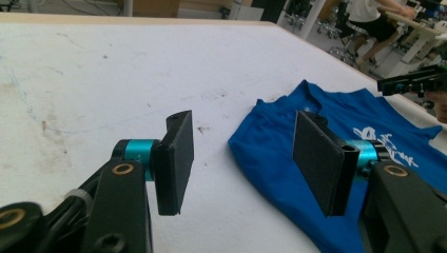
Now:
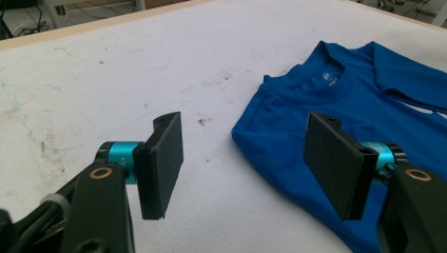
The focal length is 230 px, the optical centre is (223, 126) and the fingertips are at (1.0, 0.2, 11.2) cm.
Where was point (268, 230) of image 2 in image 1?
[256, 230]
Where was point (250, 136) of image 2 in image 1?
[246, 148]
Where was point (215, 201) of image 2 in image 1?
[212, 201]
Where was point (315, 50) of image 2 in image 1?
[299, 86]
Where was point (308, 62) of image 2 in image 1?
[292, 95]
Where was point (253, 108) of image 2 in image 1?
[247, 125]
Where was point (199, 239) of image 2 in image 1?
[197, 232]
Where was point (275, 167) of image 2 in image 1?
[267, 177]
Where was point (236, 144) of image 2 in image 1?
[232, 154]
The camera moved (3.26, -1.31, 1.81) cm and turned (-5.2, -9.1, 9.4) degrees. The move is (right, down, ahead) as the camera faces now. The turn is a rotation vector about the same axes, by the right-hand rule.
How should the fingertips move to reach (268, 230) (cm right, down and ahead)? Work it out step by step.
Same point in image 1: (256, 230)
Lens distortion: small
With the camera's turn undone = (256, 230) rotated by (5.2, 9.1, -9.4) degrees = (308, 200)
Shift in x = 308 - 268 = 40 px
Pixels from centre = 308 - 223 = 85 px
Depth = (focal length * move right - pixels from centre * move ahead) / shift = (230 * 3.26 - 85 * 1.81) / 40 = (749.8 - 153.85) / 40 = 595.95 / 40 = 14.9 cm
Right of the camera = (x - centre x) * depth / focal length = (268 - 223) * 14.9 / 230 = 2.9 cm
Down from the camera = (y - centre y) * depth / focal length = (230 - 126) * 14.9 / 230 = 6.7 cm
Offset = (right, down, depth) - fingertips = (2.9, 6.7, 14.9) - (1.0, 0.2, 11.2) = (1.9, 6.5, 3.7) cm
Between the fingers? no
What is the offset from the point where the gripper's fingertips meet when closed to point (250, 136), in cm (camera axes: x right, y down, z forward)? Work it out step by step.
Same point in image 1: (246, 148)
Lens distortion: small
With the camera's turn undone = (246, 148) rotated by (5.2, 9.1, -9.4) degrees = (285, 120)
Shift in x = 285 - 250 = 35 px
Pixels from centre = 285 - 223 = 62 px
Depth = (focal length * move right - pixels from centre * move ahead) / shift = (230 * 3.26 - 62 * 1.81) / 35 = (749.8 - 112.22) / 35 = 637.58 / 35 = 18.2 cm
Right of the camera = (x - centre x) * depth / focal length = (250 - 223) * 18.2 / 230 = 2.1 cm
Down from the camera = (y - centre y) * depth / focal length = (136 - 126) * 18.2 / 230 = 0.8 cm
Offset = (right, down, depth) - fingertips = (2.1, 0.8, 18.2) - (1.0, 0.2, 11.2) = (1.1, 0.6, 7.0) cm
Between the fingers? no
